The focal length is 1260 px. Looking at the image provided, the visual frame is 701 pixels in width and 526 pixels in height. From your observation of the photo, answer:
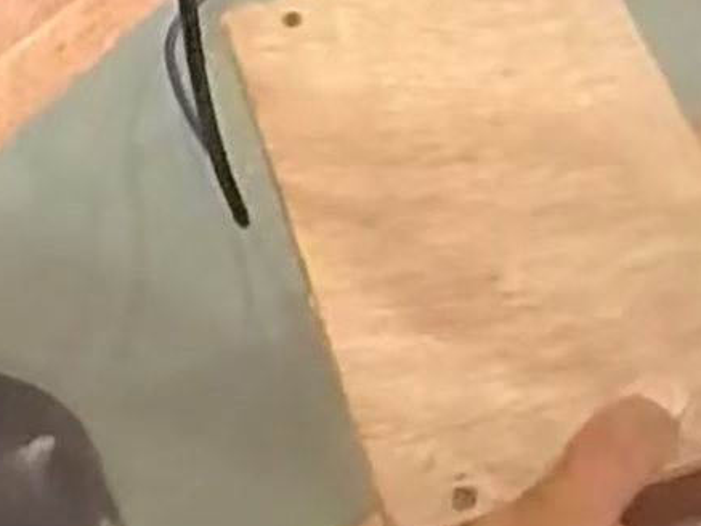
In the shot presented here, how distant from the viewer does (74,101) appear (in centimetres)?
74.8

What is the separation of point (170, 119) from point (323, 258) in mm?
314

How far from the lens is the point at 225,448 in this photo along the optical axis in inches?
25.08

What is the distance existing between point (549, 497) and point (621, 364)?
5.8 centimetres

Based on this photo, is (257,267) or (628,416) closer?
(628,416)

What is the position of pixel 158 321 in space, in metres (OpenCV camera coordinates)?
(-0.104, 0.032, 0.678)

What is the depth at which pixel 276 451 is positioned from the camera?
24.87 inches

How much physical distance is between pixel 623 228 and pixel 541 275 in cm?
3.4

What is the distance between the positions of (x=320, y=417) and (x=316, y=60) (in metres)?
0.223

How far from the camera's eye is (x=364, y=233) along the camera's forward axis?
435 millimetres

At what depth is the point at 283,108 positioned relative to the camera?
1.516ft

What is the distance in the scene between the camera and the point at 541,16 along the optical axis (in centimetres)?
47.8

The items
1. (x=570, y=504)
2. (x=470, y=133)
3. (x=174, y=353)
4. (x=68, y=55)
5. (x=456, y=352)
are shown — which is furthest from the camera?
(x=68, y=55)

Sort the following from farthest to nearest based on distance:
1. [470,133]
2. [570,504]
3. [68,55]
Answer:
1. [68,55]
2. [470,133]
3. [570,504]

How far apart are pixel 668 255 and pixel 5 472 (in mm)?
242

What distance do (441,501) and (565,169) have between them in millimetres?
131

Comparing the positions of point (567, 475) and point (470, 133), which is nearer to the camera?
point (567, 475)

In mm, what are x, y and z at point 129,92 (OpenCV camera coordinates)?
(-130, -100, 743)

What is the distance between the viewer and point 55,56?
0.768 meters

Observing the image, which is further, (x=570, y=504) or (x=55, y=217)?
(x=55, y=217)

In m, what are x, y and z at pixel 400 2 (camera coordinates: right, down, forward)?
(0.019, -0.100, 0.490)

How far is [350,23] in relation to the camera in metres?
0.486

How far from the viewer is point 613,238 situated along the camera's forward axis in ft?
1.407
